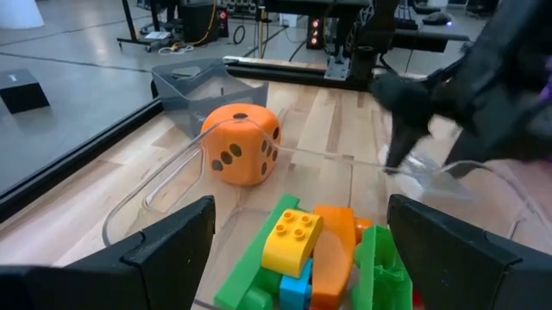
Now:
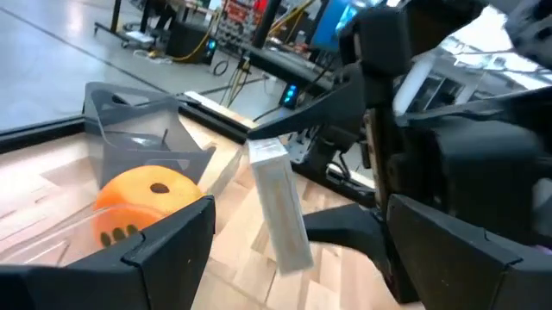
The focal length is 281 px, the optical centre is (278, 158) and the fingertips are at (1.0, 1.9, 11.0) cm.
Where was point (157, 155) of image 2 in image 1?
[226, 99]
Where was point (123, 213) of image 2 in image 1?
[225, 135]
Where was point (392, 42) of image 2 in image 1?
out of view
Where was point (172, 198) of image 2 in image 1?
[252, 118]
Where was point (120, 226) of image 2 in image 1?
[225, 148]
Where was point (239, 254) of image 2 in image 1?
[319, 158]
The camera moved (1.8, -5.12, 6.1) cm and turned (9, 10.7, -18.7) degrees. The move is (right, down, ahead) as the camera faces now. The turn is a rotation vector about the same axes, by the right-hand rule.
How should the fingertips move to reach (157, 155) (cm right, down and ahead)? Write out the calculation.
In image 1: (226, 99)
Lens distortion: small
Corrected for the turn = (226, 99) rotated by (-9, -10.7, 18.7) degrees = (188, 119)
Disparity in y = 119 - 155 = -36 px
Pixels from centre = 119 - 158 = -39 px
Depth = (focal length × move down - pixels from centre × move ahead) / disparity = (281 × (-5.12) - (-39) × 6.1) / (-36) = (-1438.72 - (-237.9)) / (-36) = -1200.82 / (-36) = 33.4 cm
Right of the camera ≈ -14.5 cm
Down from the camera ≈ -0.3 cm
From the fingertips = (right, down, depth) - fingertips = (-14.5, -0.3, 33.4) - (1.0, 1.9, 11.0) = (-15.5, -2.2, 22.4) cm
If I closed now, would that point be between the fingertips? no
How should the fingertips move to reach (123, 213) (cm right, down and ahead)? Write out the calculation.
In image 1: (225, 135)
Lens distortion: small
Corrected for the turn = (225, 135) rotated by (-9, -10.7, 18.7) degrees = (173, 153)
Disparity in y = 153 - 213 = -60 px
Pixels from centre = 153 - 158 = -5 px
Depth = (focal length × move down - pixels from centre × move ahead) / disparity = (281 × (-5.12) - (-5) × 6.1) / (-60) = (-1438.72 - (-30.5)) / (-60) = -1408.22 / (-60) = 23.5 cm
Right of the camera ≈ -13.1 cm
Down from the camera ≈ 4.7 cm
From the fingertips = (right, down, depth) - fingertips = (-13.1, 4.7, 23.5) - (1.0, 1.9, 11.0) = (-14.1, 2.8, 12.5) cm
If I closed now, would that point be between the fingertips? no
